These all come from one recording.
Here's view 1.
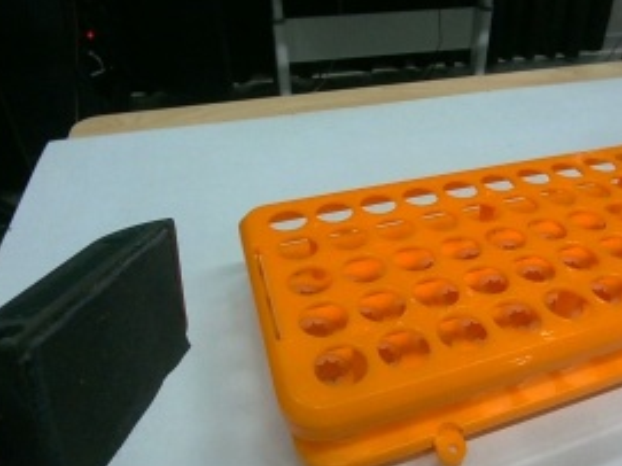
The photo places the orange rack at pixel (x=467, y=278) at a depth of 20.1 cm.
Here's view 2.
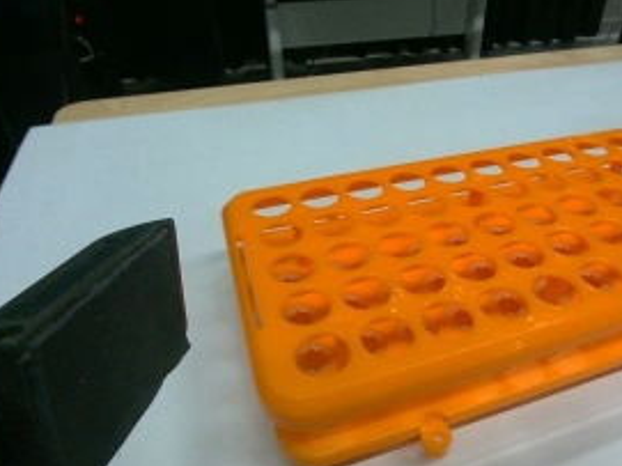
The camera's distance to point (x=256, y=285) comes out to 19.2 cm.
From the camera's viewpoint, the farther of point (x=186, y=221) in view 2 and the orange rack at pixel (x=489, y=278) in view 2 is point (x=186, y=221) in view 2.
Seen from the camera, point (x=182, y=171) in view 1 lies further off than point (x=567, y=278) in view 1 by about 18.9 cm.
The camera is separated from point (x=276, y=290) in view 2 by 18.9 cm.
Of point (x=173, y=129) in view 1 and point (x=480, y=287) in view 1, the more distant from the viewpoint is point (x=173, y=129) in view 1.
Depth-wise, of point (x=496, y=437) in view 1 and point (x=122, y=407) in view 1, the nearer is point (x=122, y=407) in view 1.
